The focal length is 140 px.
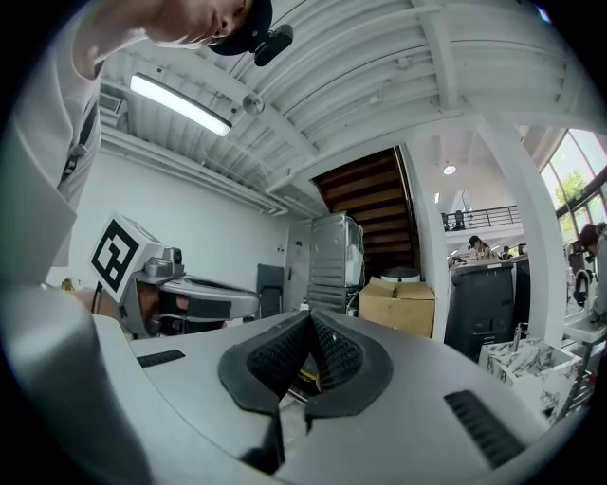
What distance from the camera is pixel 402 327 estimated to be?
76.4cm

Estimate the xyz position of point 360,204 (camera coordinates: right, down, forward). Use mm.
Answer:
(828, -588, 2139)

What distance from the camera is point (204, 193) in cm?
208.6

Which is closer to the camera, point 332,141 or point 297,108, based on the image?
point 297,108

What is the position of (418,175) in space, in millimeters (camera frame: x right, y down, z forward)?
(1031, -615, 1072)

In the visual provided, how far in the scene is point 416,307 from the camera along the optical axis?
0.731 m

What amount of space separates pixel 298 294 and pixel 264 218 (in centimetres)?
196.7

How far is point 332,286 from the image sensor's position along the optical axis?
146.3cm

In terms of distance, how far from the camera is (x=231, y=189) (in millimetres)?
2214

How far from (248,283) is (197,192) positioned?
72.93 inches

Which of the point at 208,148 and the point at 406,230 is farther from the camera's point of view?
the point at 406,230

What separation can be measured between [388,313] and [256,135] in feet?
7.658

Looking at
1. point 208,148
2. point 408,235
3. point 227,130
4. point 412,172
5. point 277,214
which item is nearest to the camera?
point 227,130

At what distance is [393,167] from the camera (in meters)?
1.629

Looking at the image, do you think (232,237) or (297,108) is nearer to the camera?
(297,108)

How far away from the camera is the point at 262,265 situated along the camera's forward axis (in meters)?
2.621

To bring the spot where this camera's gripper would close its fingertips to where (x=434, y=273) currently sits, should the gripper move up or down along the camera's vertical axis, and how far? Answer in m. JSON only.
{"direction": "down", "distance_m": 0.191}

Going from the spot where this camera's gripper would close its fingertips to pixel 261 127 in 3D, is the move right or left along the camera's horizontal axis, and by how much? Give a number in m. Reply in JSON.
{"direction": "left", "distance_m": 0.567}

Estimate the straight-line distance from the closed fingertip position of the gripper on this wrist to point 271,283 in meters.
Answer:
2.821

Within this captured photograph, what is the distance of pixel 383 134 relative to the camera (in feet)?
3.826

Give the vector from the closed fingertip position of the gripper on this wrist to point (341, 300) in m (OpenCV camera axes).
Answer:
(0.345, 0.545, 1.250)

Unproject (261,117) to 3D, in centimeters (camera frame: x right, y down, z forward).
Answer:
(-49.7, -131.0, 119.5)

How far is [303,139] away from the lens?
1.534m

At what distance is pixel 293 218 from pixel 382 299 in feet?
10.130

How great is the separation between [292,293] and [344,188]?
8.367 feet

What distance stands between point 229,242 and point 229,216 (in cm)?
49.2

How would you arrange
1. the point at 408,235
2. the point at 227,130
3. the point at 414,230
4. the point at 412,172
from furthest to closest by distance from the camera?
the point at 414,230 → the point at 408,235 → the point at 412,172 → the point at 227,130
